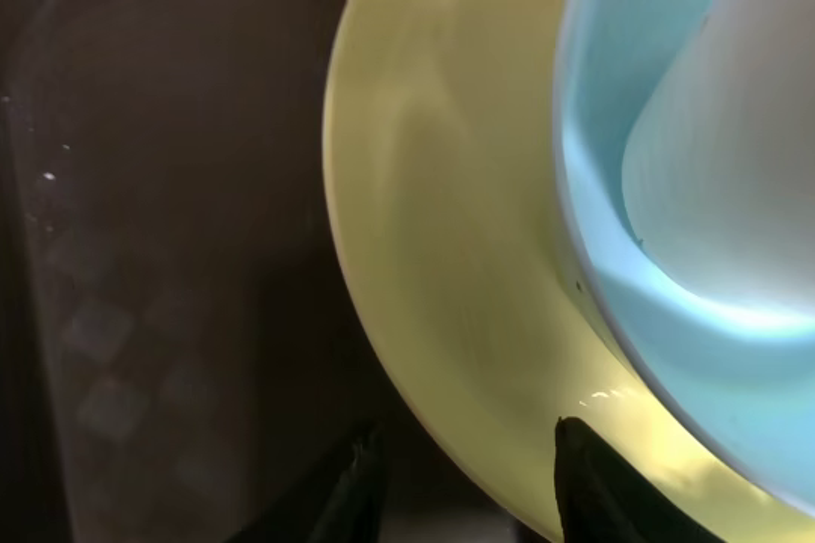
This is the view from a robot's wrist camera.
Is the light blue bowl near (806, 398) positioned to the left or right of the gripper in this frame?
Pretty sure it's right.
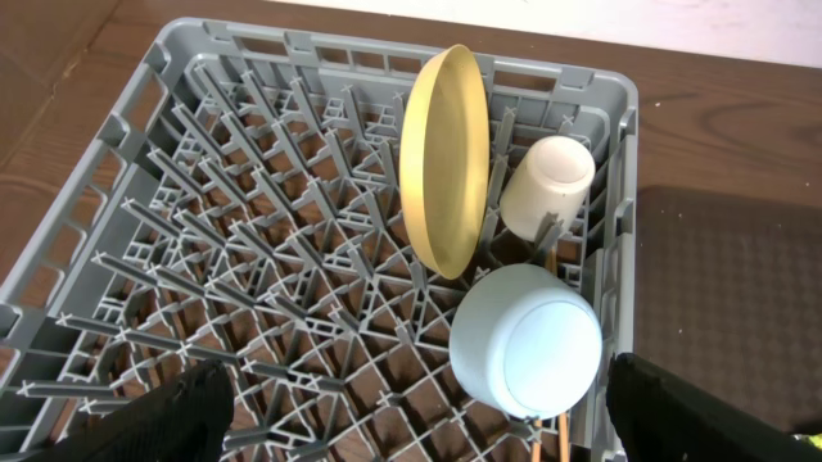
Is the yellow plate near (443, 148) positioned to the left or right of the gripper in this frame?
Pretty sure it's right.
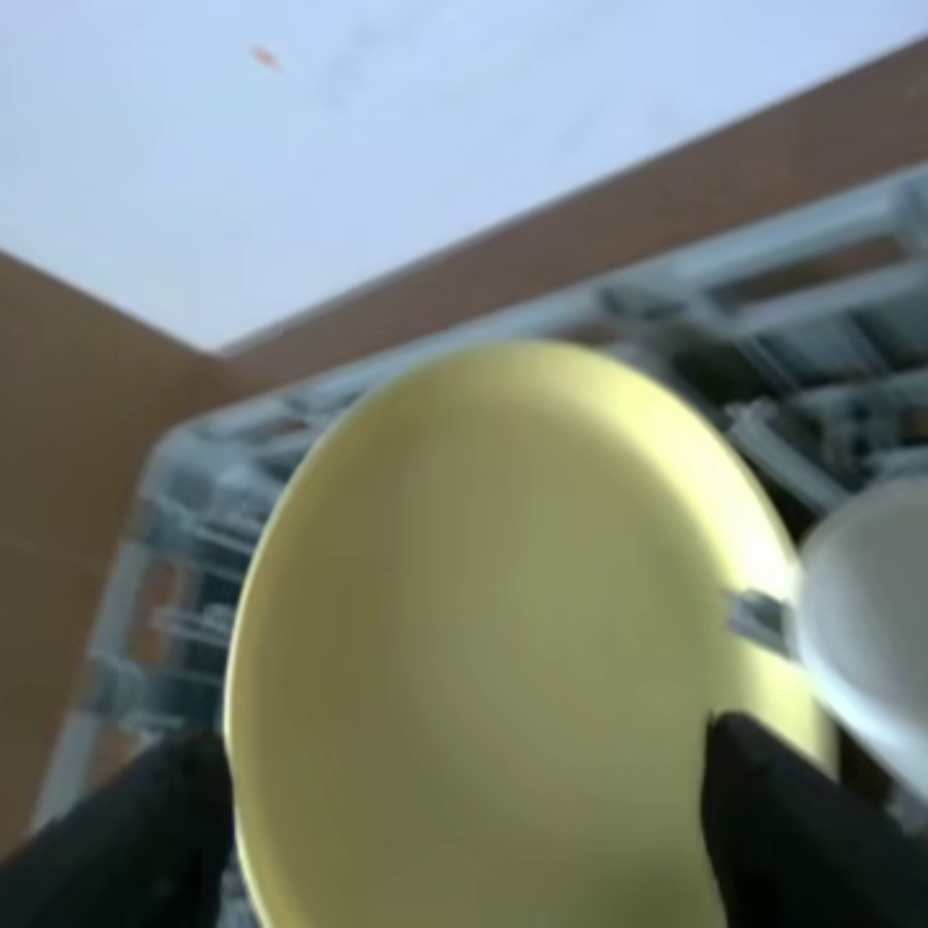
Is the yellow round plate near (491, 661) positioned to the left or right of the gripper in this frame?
Pretty sure it's right.
